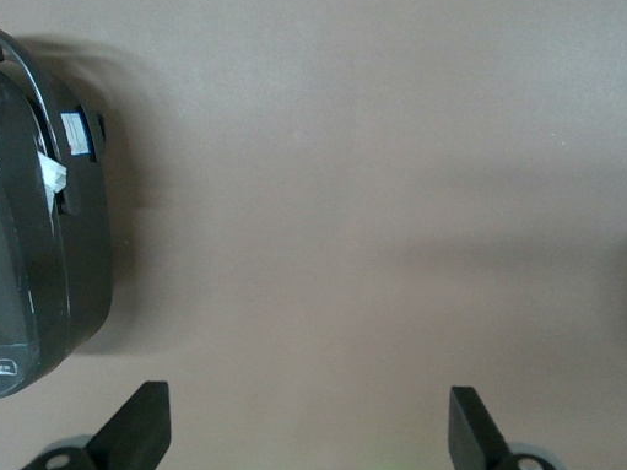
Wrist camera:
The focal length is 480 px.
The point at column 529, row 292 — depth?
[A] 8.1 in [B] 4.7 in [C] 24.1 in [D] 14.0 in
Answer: [C] 24.1 in
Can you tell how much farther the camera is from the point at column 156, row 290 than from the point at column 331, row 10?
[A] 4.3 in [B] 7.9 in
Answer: [A] 4.3 in
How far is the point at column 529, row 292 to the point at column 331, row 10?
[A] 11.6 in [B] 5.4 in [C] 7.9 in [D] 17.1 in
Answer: [D] 17.1 in
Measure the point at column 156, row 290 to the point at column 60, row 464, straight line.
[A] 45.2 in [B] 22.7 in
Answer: [B] 22.7 in
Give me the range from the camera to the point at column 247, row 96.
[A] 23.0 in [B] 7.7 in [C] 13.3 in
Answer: [A] 23.0 in
